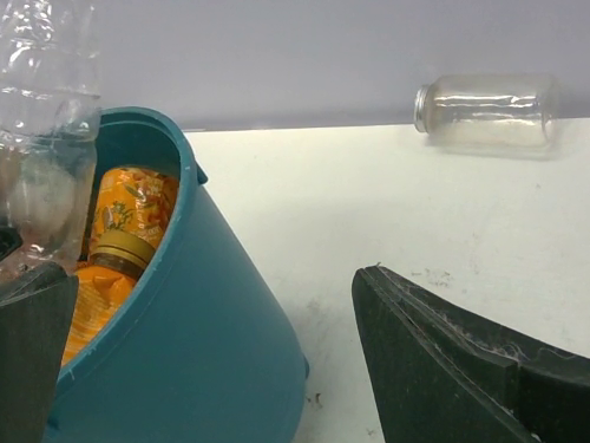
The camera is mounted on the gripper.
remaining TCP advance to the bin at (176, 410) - 0.7 in
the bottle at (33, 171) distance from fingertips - 7.0 in
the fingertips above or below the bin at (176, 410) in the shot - Above
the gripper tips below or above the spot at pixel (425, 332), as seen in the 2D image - Above
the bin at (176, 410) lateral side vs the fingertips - Left
